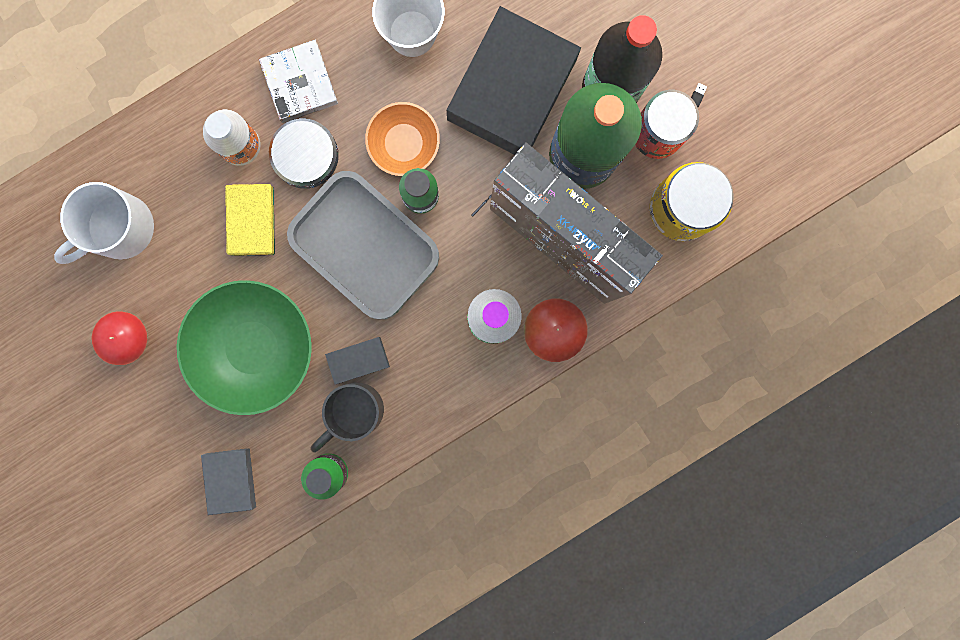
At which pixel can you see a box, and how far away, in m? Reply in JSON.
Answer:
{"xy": [298, 81], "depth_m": 1.646}

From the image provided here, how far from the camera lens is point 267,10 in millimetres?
2423

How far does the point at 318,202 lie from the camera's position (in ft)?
5.41

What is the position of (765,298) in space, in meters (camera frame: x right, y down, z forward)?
(0.528, -0.040, 2.417)

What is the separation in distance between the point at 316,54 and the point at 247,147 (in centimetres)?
15.5

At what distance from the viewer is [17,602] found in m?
1.65

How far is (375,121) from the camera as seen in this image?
64.80 inches

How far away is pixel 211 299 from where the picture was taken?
162.3 centimetres

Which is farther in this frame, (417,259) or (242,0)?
(242,0)

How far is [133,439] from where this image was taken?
1658mm

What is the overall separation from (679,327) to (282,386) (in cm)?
99.4

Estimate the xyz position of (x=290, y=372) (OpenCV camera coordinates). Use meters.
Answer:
(-0.238, 0.066, 1.643)

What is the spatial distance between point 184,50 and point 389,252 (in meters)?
0.96

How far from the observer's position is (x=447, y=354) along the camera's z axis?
1.67 meters

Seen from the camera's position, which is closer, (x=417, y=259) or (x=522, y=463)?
(x=417, y=259)

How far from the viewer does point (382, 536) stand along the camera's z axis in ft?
7.87

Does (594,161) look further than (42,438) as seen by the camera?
No

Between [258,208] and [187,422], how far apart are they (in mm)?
287
